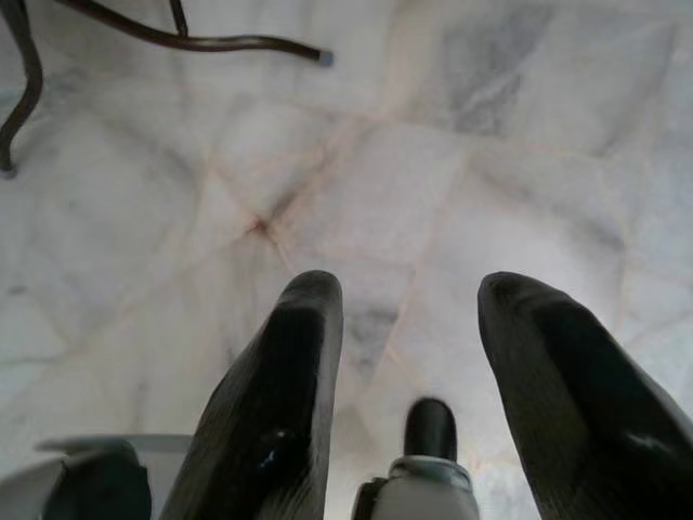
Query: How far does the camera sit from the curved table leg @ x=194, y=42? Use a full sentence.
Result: Relative to the camera, the curved table leg @ x=194, y=42 sits at a depth of 68.7 centimetres.
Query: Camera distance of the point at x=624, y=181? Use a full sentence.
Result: The z-distance from the camera to the point at x=624, y=181 is 63.8 centimetres.
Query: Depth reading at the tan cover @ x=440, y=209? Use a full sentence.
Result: No tan cover in view, so I can't say.
